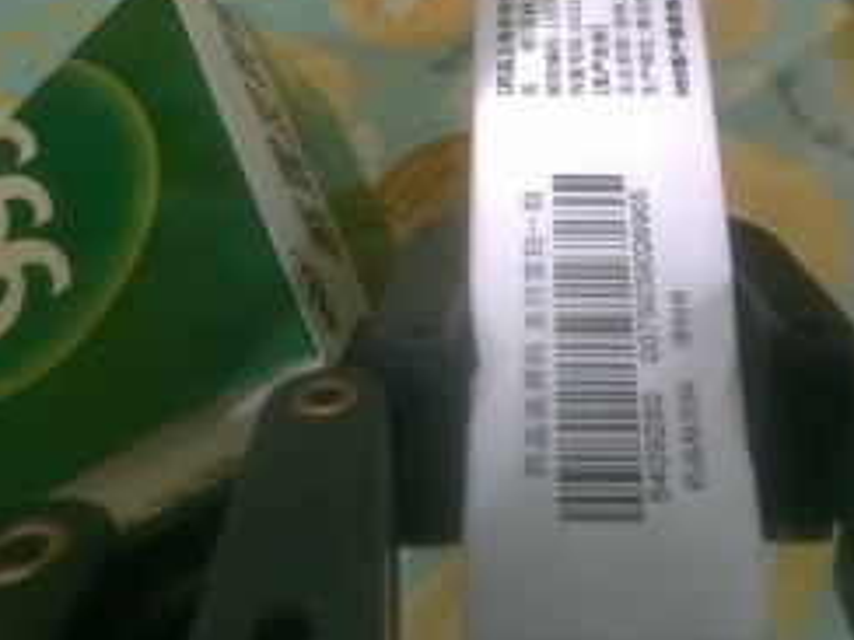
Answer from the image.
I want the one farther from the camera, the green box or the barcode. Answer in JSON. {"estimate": "green box"}
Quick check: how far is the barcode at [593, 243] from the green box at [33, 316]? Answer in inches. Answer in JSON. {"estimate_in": 3.2}
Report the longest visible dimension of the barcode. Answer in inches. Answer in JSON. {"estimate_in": 1.4}
